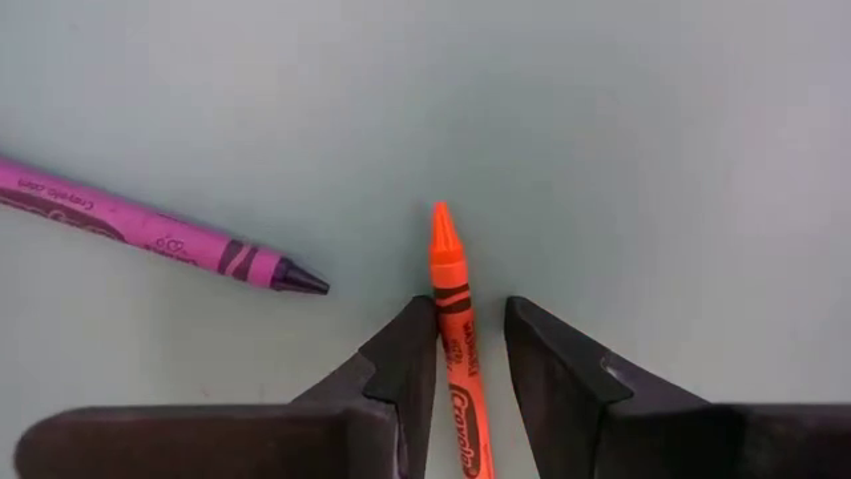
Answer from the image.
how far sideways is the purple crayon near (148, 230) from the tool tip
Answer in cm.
7.2 cm left
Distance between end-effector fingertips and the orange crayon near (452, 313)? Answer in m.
0.010 m
